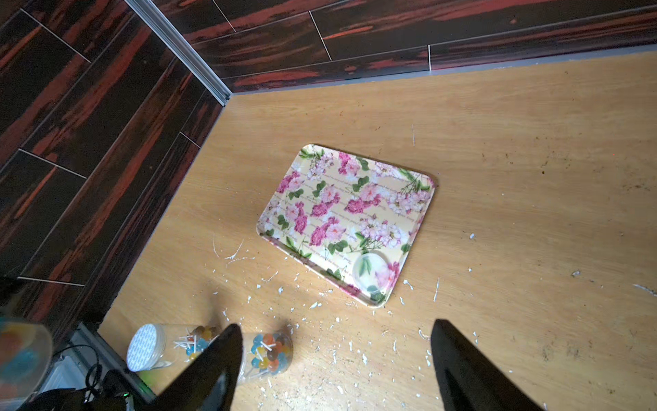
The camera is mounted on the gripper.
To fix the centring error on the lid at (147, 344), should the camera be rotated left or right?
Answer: left
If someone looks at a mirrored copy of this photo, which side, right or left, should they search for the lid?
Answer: right
